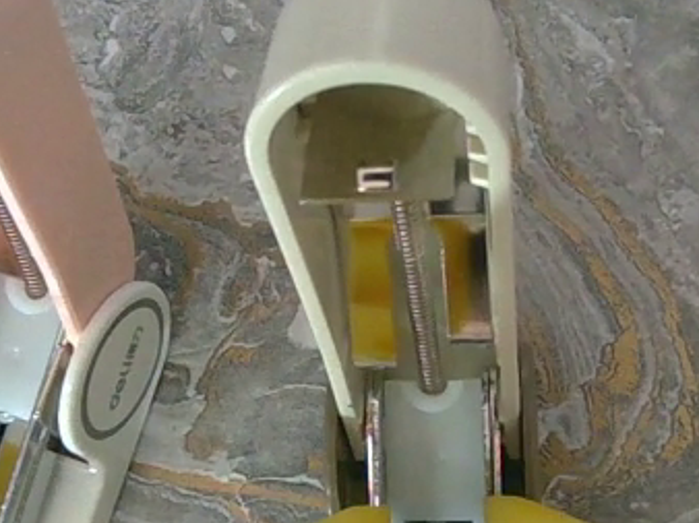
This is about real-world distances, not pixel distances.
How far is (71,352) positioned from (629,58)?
0.316 ft

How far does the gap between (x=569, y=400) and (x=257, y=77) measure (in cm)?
7.4

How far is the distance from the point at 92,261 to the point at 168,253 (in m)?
0.03

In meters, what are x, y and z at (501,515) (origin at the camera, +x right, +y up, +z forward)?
(0.016, -0.027, 0.086)

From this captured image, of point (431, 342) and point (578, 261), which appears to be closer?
point (431, 342)

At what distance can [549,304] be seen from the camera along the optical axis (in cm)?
12.5

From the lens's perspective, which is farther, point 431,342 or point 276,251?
point 276,251

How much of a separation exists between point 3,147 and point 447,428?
0.06m

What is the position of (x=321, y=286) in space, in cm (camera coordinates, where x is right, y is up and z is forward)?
(-0.3, -0.3, 8.7)

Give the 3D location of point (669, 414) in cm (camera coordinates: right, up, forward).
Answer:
(4.9, -2.3, 11.9)

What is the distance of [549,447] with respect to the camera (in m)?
0.12

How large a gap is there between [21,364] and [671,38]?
0.11m

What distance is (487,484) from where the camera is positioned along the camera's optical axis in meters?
0.10

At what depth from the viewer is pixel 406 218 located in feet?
0.27

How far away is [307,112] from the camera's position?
7.5 cm

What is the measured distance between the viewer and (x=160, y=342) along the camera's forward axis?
0.13 metres

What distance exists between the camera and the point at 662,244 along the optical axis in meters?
0.12

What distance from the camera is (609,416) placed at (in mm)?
121

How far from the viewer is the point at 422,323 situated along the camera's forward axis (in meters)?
0.10

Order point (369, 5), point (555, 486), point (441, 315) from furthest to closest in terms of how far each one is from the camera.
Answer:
point (555, 486)
point (441, 315)
point (369, 5)

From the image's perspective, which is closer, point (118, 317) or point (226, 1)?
point (118, 317)

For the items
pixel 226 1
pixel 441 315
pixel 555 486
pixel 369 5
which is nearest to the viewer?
pixel 369 5

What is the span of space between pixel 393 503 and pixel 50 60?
0.216 feet
